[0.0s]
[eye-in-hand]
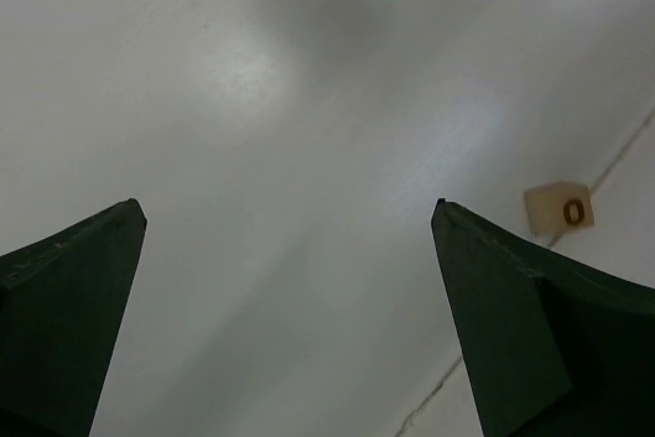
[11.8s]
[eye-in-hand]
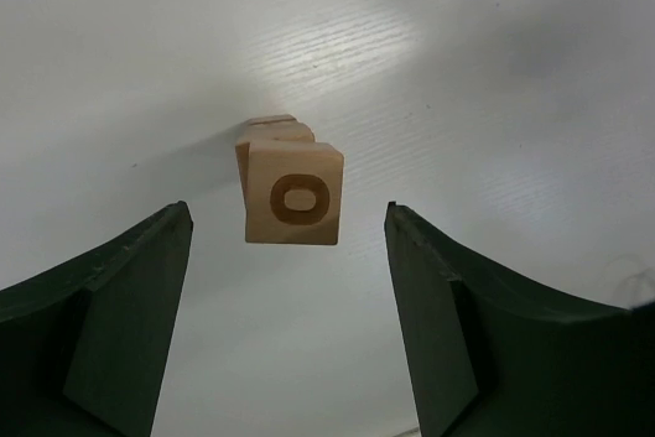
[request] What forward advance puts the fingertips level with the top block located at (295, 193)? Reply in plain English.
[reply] The forward offset of the top block located at (295, 193) from the gripper's fingertips along the tool axis is 0.005 m.
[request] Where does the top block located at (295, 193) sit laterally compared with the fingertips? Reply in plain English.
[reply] The side-to-side move that centers the gripper on the top block located at (295, 193) is 0.003 m right.
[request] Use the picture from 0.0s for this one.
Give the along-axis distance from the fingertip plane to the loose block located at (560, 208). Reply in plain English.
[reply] Along where the gripper points, the separation between its tips and the loose block located at (560, 208) is 0.099 m.
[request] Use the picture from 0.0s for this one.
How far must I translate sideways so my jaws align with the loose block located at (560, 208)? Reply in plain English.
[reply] For the fingers to line up with the loose block located at (560, 208), the hand should shift 0.179 m right.
